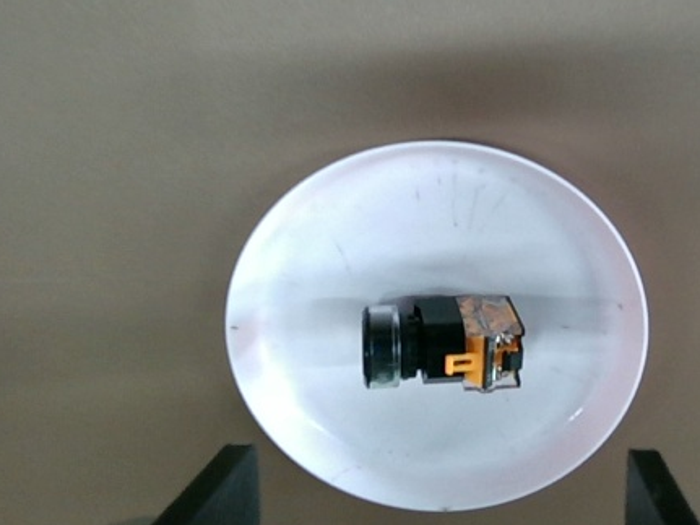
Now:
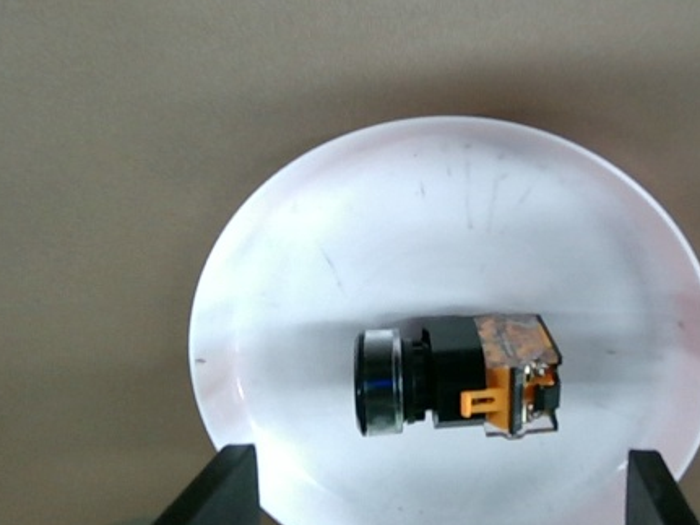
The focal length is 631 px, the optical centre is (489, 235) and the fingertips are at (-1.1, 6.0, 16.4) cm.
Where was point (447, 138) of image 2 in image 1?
[438, 156]
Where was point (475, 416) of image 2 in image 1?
[456, 375]
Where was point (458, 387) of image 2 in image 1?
[443, 351]
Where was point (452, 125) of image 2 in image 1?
[442, 148]
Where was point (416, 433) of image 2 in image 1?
[408, 387]
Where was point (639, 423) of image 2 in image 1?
[585, 384]
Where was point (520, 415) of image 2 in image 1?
[491, 374]
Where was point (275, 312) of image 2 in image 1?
[294, 289]
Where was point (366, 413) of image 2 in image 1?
[371, 370]
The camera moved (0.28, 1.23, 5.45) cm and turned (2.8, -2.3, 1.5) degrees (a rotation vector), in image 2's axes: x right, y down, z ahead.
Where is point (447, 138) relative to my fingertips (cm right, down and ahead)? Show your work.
Match in image 1: (438, 156)
Lens distortion: small
Without the rotation = (438, 156) rotated by (-2.8, 2.3, -1.5) degrees = (462, 188)
Disparity in y = 188 - 138 = 50 px
Pixels from centre = 188 - 235 = -47 px
Depth = (focal length · move down - pixels from centre · move ahead) / disparity = (631 · 1.23 - (-47) · 5.45) / 50 = (776.13 - (-256.15)) / 50 = 1032.28 / 50 = 20.6 cm
Right of the camera = (x - centre x) · depth / focal length = (447 - 489) · 20.6 / 631 = -1.4 cm
Down from the camera = (y - centre y) · depth / focal length = (138 - 235) · 20.6 / 631 = -3.2 cm
From the fingertips = (right, down, depth) - fingertips = (-1.4, -3.2, 20.6) - (-1.1, 6.0, 16.4) = (-0.3, -9.2, 4.2) cm
If I closed now, would that point be between the fingertips? no
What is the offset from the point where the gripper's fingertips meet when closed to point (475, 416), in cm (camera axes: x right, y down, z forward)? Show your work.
Match in image 1: (456, 375)
Lens distortion: small
Without the rotation = (456, 375) rotated by (-2.8, 2.3, -1.5) degrees = (485, 408)
Disparity in x = 485 - 475 = 10 px
Pixels from centre = 485 - 489 = -4 px
Depth = (focal length · move right - pixels from centre · move ahead) / disparity = (631 · 0.28 - (-4) · 5.45) / 10 = (176.68 - (-21.8)) / 10 = 198.48 / 10 = 19.8 cm
Right of the camera = (x - centre x) · depth / focal length = (475 - 489) · 19.8 / 631 = -0.4 cm
Down from the camera = (y - centre y) · depth / focal length = (416 - 235) · 19.8 / 631 = 5.7 cm
From the fingertips = (right, down, depth) - fingertips = (-0.4, 5.7, 19.8) - (-1.1, 6.0, 16.4) = (0.7, -0.3, 3.4) cm
If I closed now, would that point be between the fingertips? no
